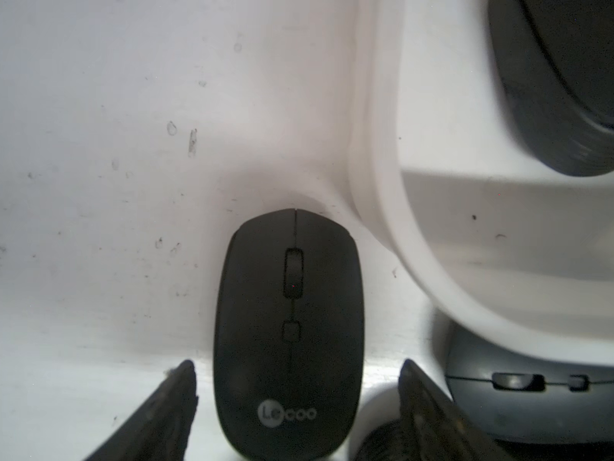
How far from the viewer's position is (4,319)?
110 millimetres

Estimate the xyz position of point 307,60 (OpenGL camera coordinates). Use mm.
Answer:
(0, 72, -115)

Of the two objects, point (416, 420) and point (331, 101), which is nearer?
point (416, 420)

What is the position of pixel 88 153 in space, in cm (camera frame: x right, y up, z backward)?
(-9.8, 3.2, -11.0)

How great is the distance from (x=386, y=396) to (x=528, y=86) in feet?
0.458

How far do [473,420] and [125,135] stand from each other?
0.191m

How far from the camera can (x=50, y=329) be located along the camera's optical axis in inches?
4.41

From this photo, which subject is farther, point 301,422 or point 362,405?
point 362,405

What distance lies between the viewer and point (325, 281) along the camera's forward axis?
0.098m

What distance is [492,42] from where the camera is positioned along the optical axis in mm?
116

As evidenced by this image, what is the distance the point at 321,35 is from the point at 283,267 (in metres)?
0.098

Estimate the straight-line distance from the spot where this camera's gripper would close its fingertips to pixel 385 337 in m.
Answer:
0.050

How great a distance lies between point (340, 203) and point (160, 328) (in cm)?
9.9

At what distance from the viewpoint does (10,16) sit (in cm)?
10.5

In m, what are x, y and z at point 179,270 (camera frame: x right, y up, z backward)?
(-0.058, -0.017, -0.116)

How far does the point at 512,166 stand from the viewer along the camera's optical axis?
124 millimetres

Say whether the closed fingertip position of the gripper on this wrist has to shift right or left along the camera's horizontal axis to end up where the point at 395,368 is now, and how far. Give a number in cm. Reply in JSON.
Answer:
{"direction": "right", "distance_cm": 4.6}

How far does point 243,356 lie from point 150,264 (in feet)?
0.197

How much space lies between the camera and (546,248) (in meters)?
0.125

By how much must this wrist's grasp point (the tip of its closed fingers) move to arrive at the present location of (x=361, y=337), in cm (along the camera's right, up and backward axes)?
(2.5, 1.1, -0.4)

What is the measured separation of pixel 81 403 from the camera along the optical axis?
11.5cm

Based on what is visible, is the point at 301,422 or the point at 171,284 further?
the point at 171,284

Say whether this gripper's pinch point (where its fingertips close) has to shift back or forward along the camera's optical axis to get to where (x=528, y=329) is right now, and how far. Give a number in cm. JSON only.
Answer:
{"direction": "back", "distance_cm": 3.7}

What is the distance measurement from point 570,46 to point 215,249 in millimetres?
157

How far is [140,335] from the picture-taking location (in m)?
0.115
